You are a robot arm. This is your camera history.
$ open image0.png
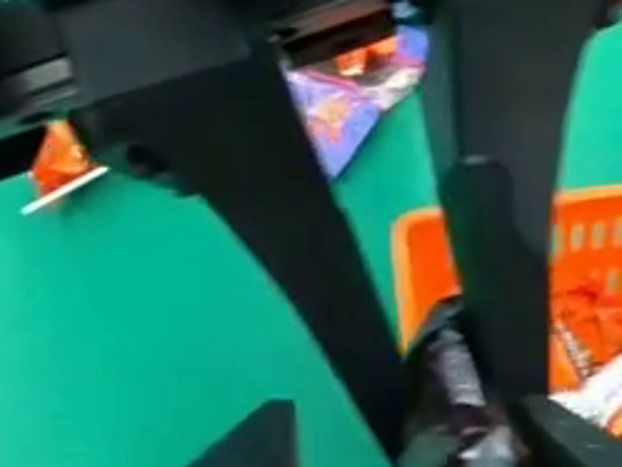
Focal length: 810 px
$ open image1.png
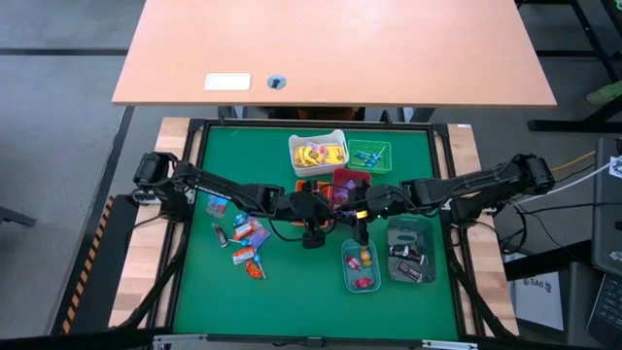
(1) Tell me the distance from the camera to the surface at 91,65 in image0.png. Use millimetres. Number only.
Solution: 109
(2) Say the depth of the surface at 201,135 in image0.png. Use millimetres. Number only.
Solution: 110
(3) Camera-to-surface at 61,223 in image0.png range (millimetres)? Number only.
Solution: 383
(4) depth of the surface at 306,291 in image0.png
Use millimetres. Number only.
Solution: 116
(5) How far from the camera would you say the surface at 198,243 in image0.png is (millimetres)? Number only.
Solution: 360
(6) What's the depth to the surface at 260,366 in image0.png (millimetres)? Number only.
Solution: 317
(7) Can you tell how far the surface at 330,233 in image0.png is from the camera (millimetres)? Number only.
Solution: 115
